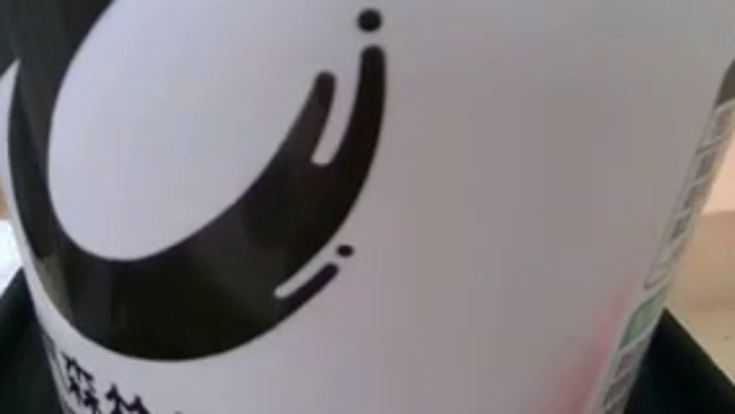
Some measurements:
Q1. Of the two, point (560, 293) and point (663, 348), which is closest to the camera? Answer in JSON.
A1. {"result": "point (560, 293)"}

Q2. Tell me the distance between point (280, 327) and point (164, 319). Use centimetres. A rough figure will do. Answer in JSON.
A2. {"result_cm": 1}

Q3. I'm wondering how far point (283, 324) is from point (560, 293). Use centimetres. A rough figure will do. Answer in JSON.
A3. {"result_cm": 2}

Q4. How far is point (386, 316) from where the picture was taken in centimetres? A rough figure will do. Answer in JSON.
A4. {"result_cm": 6}

